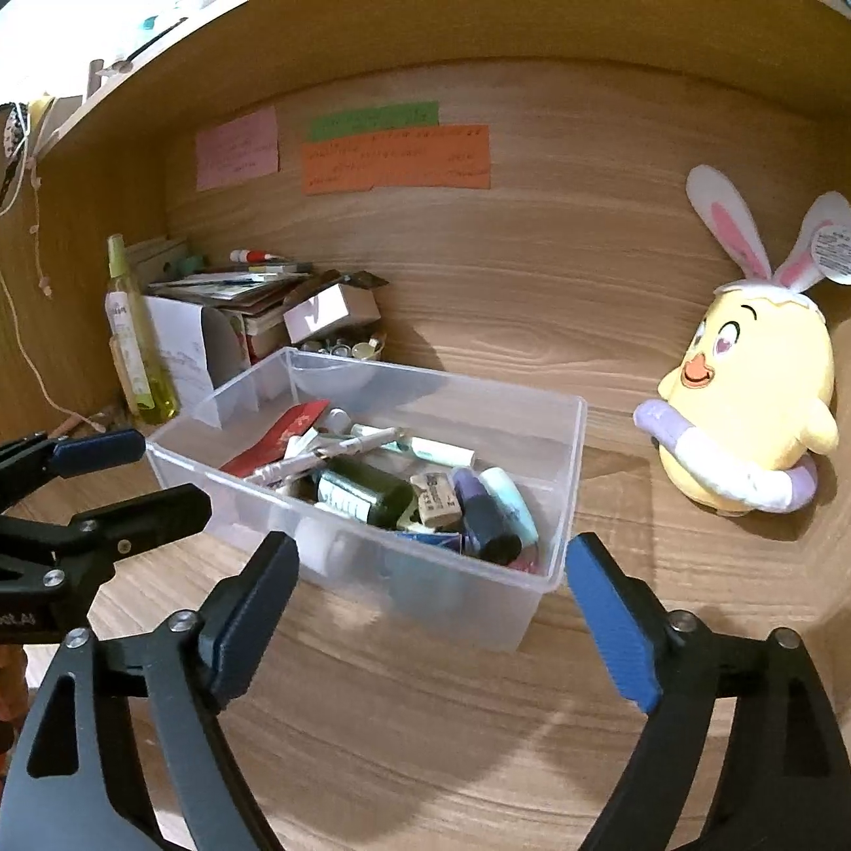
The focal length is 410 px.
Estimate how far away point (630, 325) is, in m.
0.34
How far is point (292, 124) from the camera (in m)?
0.33
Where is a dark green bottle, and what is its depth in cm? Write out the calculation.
Pixel: (351, 486)
Edge pixels: (316, 470), (403, 510)
Size in the image = √((403 - 316)² + (510 - 470)²) = 96 px
Physical size ≈ 6.2 cm
Distance from the camera = focal length · physical size / size in the image = 410 · 6.2 / 96 = 26.5 cm
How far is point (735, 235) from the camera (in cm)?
22.6
